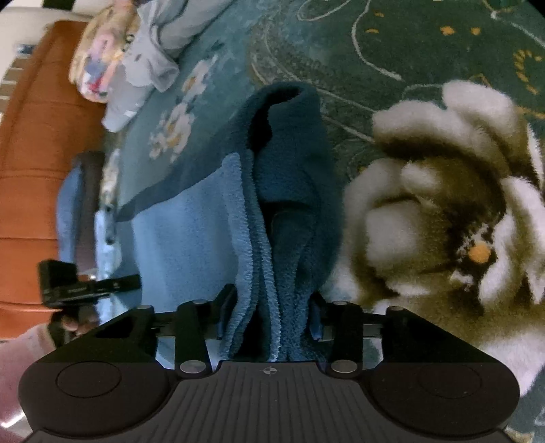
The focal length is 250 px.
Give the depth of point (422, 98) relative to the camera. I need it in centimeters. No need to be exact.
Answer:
~11 centimeters
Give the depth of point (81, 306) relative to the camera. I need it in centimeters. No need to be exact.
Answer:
~29 centimeters
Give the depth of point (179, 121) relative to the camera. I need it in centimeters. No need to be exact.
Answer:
~34 centimeters
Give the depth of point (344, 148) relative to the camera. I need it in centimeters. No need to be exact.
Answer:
~15 centimeters
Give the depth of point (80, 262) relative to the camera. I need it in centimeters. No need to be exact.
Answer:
~72 centimeters
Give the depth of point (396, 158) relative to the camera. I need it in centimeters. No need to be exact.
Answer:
~12 centimeters
